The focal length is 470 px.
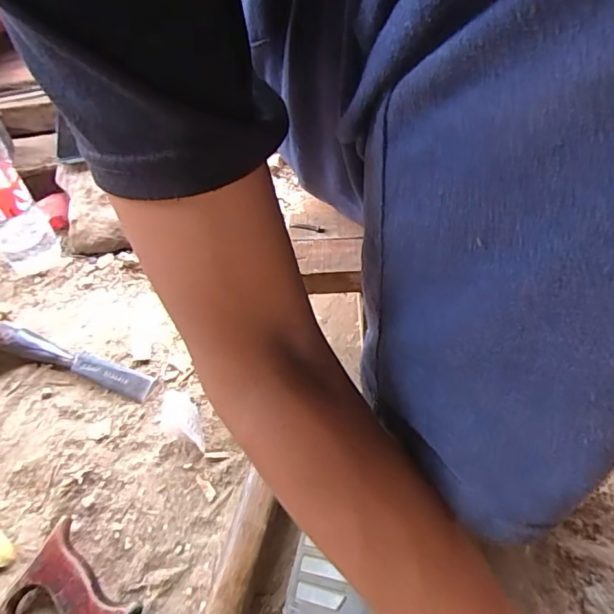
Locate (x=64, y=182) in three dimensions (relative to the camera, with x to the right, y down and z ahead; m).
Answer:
(-0.311, -0.164, 0.615)

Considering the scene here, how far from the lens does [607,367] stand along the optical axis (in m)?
0.139

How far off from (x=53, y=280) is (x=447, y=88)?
591mm

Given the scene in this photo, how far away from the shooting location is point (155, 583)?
416mm

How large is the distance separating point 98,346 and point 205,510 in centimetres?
21.2

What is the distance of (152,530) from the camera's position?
17.02 inches

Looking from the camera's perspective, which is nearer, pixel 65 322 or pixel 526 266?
pixel 526 266

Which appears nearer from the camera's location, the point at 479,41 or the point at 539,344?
the point at 479,41

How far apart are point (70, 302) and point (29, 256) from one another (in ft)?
0.336

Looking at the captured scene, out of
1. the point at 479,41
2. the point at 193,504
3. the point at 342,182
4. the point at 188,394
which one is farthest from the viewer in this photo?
the point at 188,394

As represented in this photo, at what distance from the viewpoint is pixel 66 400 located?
500mm

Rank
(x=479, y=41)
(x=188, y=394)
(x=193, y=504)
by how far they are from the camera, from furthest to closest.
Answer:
(x=188, y=394) > (x=193, y=504) > (x=479, y=41)

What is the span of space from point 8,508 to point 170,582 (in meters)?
0.166

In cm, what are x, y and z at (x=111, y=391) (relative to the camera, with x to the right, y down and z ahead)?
(-19.4, 8.1, 49.9)

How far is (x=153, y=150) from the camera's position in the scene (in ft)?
0.554

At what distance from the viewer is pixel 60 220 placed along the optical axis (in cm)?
65.1

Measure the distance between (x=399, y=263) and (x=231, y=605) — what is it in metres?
0.319

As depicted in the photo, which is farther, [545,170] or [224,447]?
[224,447]

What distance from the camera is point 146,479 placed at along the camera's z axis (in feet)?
1.488

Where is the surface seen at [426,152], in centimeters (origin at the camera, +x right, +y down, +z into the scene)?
(3.7, -4.8, 13.9)

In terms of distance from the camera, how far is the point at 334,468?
213 mm

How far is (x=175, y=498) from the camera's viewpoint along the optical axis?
0.444 m

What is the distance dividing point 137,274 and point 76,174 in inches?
6.21
